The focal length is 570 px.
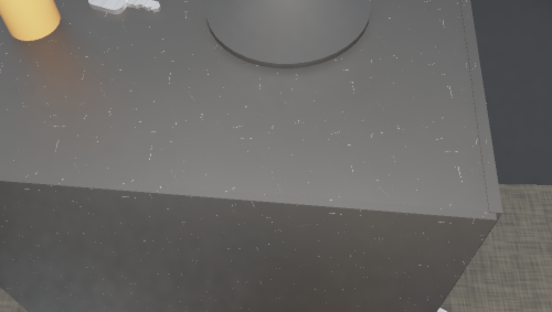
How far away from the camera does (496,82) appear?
6.289 feet

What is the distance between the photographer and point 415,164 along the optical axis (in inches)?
11.12

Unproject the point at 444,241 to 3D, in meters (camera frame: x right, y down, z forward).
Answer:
(0.083, 0.042, 0.289)

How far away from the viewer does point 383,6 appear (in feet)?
1.133

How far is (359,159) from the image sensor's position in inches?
11.21

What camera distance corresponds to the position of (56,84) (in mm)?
315

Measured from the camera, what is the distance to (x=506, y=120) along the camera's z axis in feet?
6.001

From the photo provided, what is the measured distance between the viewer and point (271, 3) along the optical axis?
343 mm

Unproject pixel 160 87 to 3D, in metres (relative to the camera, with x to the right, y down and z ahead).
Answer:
(-0.064, -0.038, 0.313)

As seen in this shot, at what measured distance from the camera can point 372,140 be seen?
29.1 cm

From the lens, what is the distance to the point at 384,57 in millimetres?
322

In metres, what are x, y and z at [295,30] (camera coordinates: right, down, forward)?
(0.011, -0.073, 0.330)
